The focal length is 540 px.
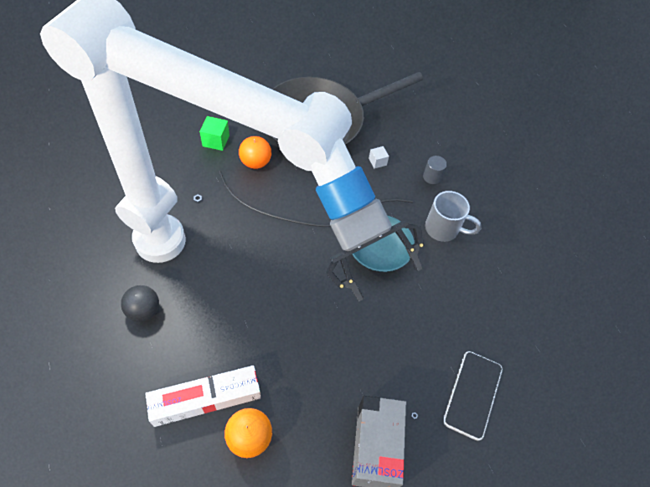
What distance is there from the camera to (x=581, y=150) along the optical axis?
1.305m

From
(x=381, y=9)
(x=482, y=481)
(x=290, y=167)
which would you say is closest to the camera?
(x=482, y=481)

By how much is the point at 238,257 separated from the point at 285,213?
0.468 ft

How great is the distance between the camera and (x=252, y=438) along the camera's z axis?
848 millimetres

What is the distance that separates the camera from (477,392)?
969 mm

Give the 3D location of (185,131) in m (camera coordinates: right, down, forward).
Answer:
(-0.324, -0.260, 1.258)

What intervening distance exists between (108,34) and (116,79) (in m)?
0.070

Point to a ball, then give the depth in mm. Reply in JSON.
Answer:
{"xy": [140, 303], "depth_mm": 959}

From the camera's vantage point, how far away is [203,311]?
1.026m

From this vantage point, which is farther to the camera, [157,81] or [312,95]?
[312,95]

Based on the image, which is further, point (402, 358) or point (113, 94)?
point (402, 358)

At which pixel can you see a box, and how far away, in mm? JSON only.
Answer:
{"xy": [202, 396], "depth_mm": 902}

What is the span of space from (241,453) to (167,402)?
150mm

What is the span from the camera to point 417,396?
3.173 feet

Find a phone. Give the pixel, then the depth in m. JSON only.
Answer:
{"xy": [472, 396], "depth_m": 0.965}

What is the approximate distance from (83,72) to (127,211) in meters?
0.322

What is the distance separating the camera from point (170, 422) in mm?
914

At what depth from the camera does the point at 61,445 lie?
34.92 inches

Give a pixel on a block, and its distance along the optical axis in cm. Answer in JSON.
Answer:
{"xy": [379, 157], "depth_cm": 121.2}

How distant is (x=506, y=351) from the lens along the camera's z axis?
1.022 m

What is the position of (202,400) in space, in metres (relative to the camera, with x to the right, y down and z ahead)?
(-0.204, 0.261, 0.899)
